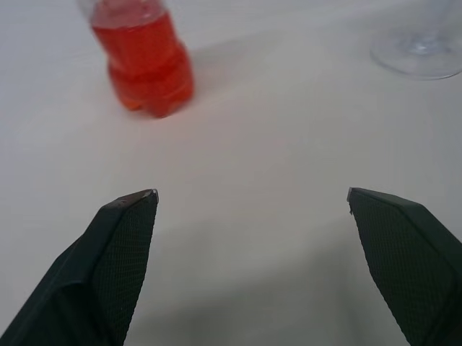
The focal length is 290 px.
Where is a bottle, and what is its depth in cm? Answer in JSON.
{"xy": [149, 70], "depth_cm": 17.4}
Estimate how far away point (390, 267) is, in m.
0.076
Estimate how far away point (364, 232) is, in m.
0.092
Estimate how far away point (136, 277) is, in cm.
7.9
